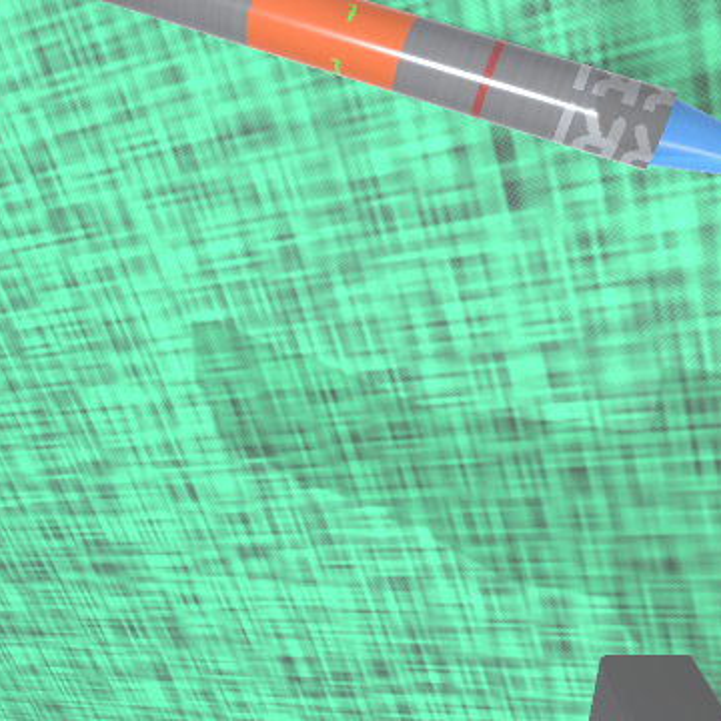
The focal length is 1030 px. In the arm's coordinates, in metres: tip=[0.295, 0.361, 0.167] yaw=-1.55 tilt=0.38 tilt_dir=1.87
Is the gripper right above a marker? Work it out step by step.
Marker: pixel (487, 81)
Where the gripper would land: (416, 242)
Gap right in the image ≈ 0.011 m
Gap up in the image ≈ 0.033 m
Image right, in the arm's axes = (cos(yaw), sin(yaw)) = (cos(-1.55), sin(-1.55)) = (0.021, -1.000)
Image up, in the arm's axes = (-sin(yaw), cos(yaw)) = (1.000, 0.021)
Move = gap right × image right + gap up × image up = 0.011 × (0.021, -1.000) + 0.033 × (1.000, 0.021) = (0.033, -0.010) m
Goal = tip + move = (0.295, 0.361) + (0.033, -0.010) = (0.328, 0.351) m
Length of the move = √(0.033² + (-0.010)²) = 0.034 m
Lined up (within 0.02 m)? 0.034 ≥ 0.02, so no
